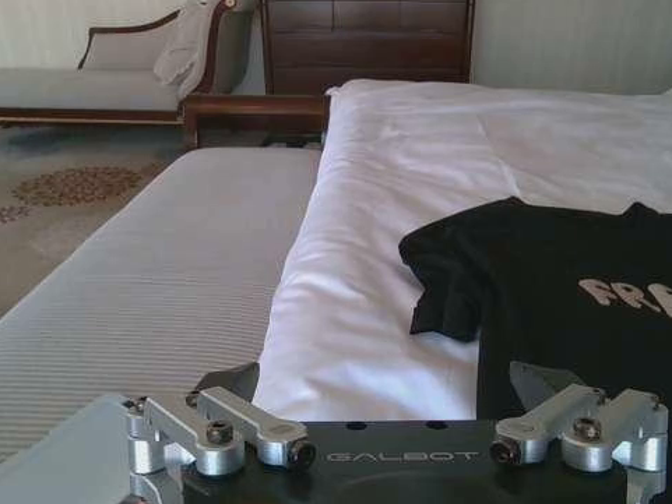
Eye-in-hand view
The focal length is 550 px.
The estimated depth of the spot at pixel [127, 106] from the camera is 9.8 feet.
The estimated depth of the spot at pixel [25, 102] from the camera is 10.0 feet.
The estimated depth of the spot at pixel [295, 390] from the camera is 1.5 feet.
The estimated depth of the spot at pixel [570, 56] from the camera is 11.1 feet.
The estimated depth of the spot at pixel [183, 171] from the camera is 5.0 feet.
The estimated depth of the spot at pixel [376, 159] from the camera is 3.4 feet.
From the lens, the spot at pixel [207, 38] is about 9.2 feet away.
